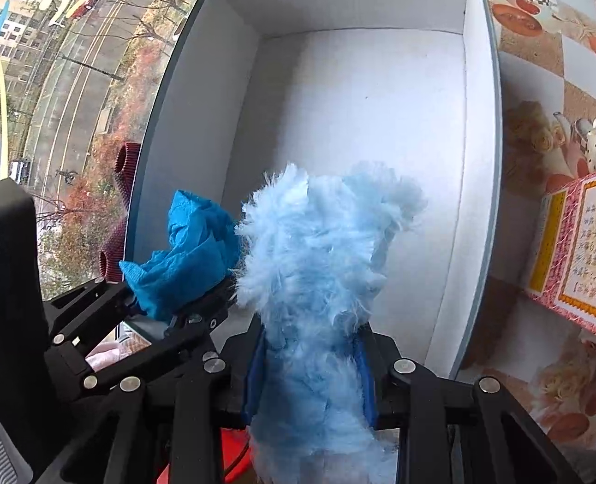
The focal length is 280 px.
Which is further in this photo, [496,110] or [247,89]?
[247,89]

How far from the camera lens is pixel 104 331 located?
0.424 ft

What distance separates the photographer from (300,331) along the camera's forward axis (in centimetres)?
9.5

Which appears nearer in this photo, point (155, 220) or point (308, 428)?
point (308, 428)

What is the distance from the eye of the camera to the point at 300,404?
88 mm

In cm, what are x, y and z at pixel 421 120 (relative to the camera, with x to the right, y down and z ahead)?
(9.2, -9.2, 18.5)

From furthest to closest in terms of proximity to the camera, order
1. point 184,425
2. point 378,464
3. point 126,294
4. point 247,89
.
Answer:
point 247,89
point 126,294
point 378,464
point 184,425

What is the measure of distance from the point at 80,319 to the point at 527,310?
0.289 meters

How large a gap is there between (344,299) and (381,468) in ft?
0.215

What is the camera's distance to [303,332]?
0.309 feet

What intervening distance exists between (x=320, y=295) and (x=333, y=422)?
0.150ft

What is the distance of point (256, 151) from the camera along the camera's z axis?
24.2cm

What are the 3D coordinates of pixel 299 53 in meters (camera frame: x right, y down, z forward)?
(0.000, -0.177, 0.225)

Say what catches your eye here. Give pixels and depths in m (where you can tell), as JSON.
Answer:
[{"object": "checkered tablecloth", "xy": [560, 39]}, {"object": "box floor", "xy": [377, 118], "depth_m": 0.199}, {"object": "cloth", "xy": [187, 251], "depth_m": 0.135}]

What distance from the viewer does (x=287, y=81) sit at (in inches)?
9.06

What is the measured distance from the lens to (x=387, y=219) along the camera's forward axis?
0.086 m

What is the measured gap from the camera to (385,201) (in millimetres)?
86

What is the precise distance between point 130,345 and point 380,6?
43.58 inches
